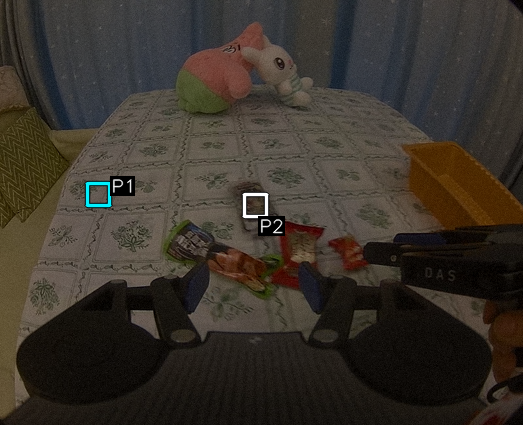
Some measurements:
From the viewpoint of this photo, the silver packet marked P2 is twenty-seven centimetres away.
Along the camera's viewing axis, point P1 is twenty-nine centimetres out.
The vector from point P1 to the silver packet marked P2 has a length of twenty-two centimetres.
